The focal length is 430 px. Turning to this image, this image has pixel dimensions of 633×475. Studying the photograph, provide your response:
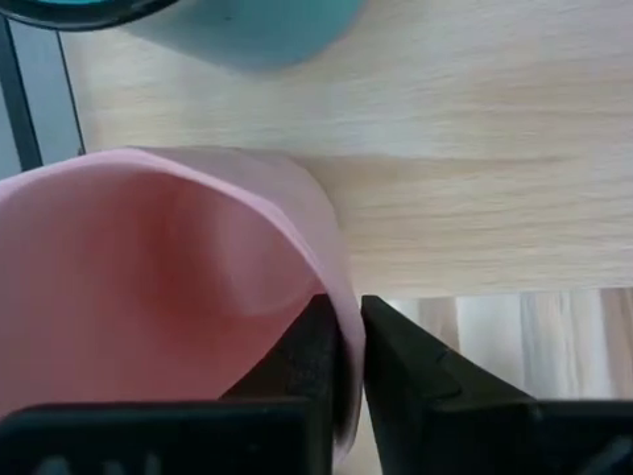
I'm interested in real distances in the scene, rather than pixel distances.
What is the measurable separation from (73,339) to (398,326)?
0.10m

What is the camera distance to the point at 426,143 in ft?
0.59

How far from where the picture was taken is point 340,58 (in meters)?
0.18

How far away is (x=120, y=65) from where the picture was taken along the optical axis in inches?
8.19

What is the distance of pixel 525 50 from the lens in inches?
6.53

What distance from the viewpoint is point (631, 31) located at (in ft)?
0.51

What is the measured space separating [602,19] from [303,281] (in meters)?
0.15

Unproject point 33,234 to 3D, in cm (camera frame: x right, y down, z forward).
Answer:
(-7.4, -0.1, 11.0)

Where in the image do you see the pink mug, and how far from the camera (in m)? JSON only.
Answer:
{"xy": [147, 304], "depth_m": 0.143}

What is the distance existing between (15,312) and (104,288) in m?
0.03

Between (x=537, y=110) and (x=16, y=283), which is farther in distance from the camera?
(x=537, y=110)

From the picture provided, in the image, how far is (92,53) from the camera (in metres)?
0.21

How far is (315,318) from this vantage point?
0.294ft

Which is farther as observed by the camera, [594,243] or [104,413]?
[594,243]

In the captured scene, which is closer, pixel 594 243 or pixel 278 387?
pixel 278 387

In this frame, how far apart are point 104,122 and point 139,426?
8.64 inches

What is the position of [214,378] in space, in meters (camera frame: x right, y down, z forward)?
(-0.032, 0.045, 0.134)

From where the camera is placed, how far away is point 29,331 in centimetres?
11.3
